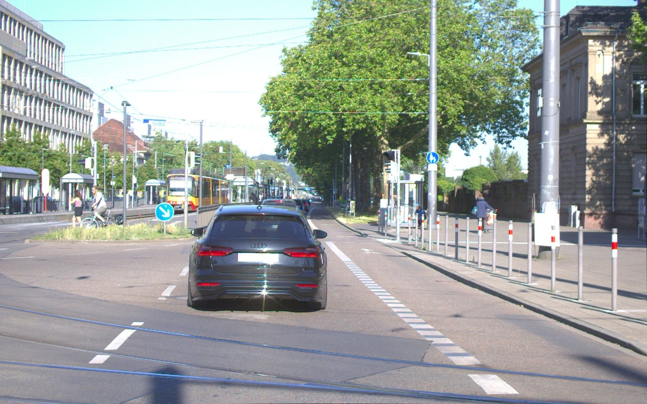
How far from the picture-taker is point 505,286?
20.7m

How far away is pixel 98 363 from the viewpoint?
10305 mm

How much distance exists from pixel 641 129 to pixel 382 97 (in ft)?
58.7

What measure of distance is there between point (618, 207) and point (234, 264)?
4545cm

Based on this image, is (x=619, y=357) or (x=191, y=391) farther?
(x=619, y=357)

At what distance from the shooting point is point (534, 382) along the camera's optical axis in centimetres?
962

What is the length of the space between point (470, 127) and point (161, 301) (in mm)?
62591

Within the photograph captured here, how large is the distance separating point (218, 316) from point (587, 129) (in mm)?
46976

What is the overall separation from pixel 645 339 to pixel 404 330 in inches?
106

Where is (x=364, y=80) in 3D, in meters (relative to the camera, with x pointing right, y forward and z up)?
(2.65, 71.41, 7.24)

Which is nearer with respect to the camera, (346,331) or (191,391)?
(191,391)

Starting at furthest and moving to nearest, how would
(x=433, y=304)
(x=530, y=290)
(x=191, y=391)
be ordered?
(x=530, y=290)
(x=433, y=304)
(x=191, y=391)

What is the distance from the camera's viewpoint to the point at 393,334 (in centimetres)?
1306

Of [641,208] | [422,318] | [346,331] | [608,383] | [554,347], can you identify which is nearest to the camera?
[608,383]

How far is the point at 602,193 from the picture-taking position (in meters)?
57.0

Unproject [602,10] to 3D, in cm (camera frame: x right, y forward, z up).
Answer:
(1528, 6279, 1014)

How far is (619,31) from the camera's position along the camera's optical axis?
2232 inches

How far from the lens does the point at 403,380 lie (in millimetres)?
9618

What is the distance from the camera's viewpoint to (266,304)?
15.0 metres

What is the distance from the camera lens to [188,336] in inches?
489

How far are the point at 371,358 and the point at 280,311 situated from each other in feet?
15.6

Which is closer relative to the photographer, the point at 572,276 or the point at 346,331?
the point at 346,331

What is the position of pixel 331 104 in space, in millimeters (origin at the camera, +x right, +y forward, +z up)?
(606, 71696, 5752)
